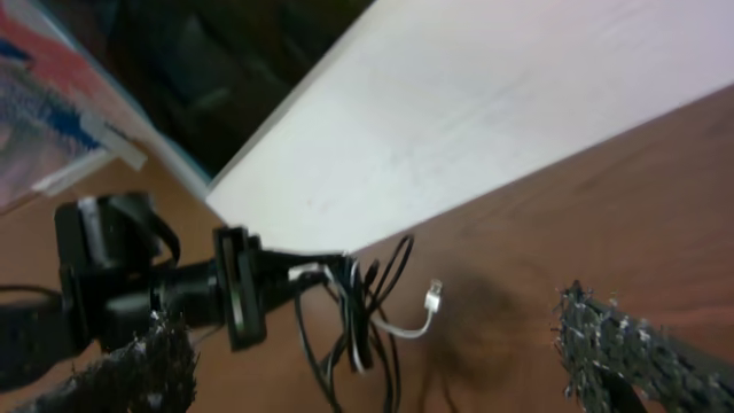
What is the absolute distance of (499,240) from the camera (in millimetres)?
513

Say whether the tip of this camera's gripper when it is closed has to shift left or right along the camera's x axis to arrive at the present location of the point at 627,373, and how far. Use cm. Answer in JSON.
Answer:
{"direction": "right", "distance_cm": 4.8}

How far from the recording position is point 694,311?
0.27 meters

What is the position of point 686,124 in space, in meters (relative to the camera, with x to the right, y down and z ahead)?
(0.381, -0.095, 0.435)

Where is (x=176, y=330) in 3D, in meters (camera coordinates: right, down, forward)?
(-0.046, 0.031, 0.091)

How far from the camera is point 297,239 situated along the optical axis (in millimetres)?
994

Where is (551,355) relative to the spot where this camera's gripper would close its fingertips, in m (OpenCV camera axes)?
(0.044, 0.000, -0.008)

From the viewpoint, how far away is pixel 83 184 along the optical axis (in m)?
0.89

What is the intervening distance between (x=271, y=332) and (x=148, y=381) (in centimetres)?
83.9

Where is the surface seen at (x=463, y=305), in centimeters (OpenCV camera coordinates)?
(12.3, 12.4, 45.6)

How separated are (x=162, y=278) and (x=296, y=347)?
1.504 ft

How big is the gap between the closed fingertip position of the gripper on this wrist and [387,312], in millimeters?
494

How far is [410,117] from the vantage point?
649 mm

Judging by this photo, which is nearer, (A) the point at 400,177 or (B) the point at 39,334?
(B) the point at 39,334

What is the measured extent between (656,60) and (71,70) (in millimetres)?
1249

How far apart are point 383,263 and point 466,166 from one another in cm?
24.1

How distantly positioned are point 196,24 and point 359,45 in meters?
0.49

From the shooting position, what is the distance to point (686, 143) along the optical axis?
0.41 meters

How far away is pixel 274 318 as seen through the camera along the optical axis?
2.998ft

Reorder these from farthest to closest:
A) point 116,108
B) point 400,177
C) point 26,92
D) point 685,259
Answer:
point 116,108 > point 26,92 > point 400,177 > point 685,259

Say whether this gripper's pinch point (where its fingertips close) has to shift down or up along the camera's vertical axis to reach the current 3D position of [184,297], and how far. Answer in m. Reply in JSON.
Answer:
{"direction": "down", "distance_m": 0.037}

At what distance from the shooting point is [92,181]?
0.91 meters

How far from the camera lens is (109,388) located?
67 mm

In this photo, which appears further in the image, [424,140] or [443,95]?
[424,140]

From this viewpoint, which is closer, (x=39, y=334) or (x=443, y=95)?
(x=39, y=334)

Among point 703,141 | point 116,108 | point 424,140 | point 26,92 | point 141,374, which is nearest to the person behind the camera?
point 141,374

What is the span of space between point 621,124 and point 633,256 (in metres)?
0.25
